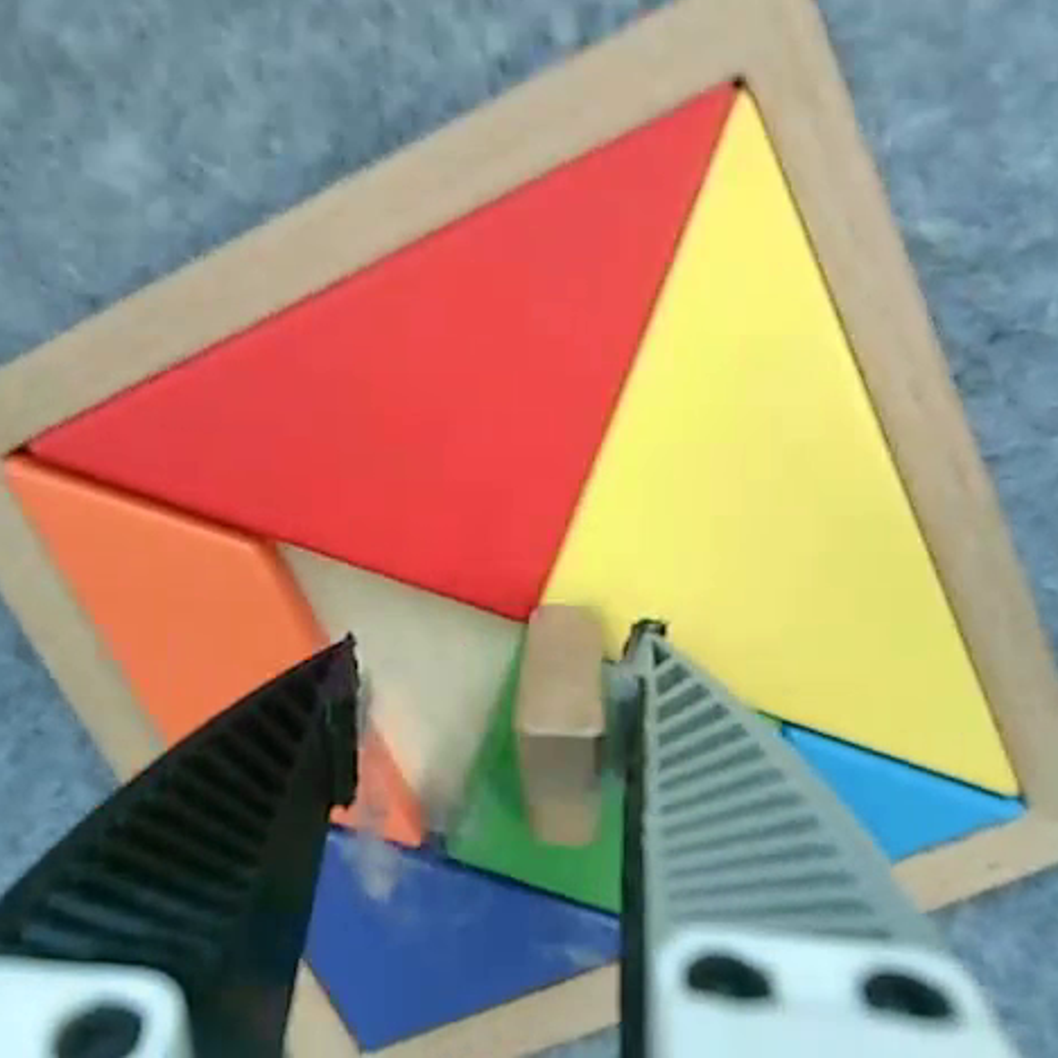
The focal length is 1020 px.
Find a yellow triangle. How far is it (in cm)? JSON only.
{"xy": [760, 473], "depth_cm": 12.7}
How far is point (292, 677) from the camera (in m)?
0.118
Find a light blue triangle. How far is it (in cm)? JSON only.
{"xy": [896, 799], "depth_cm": 13.6}
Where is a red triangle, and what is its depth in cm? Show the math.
Location: (401, 414)
Opposite edges: (373, 264), (539, 585)
Span in the image = √((539 − 373)² + (585 − 264)²) = 361 px
True span ≈ 4.6 cm
Depth = focal length × true span / span in the image = 1020 × 4.6 / 361 = 13.0 cm
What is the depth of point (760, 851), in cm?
8.9
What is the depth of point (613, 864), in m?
0.141
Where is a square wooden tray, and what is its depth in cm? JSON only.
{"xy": [378, 231], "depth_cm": 12.3}
